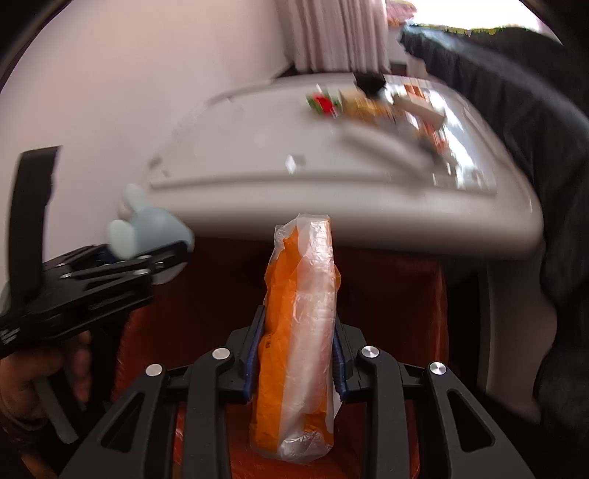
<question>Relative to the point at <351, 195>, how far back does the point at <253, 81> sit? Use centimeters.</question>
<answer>86.0 centimeters.</answer>
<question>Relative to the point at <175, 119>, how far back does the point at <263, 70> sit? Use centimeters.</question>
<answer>48.8 centimeters.</answer>
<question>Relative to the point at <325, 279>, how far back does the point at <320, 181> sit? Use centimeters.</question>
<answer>12.0 centimeters.</answer>
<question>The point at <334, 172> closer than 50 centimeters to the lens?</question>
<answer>Yes.</answer>
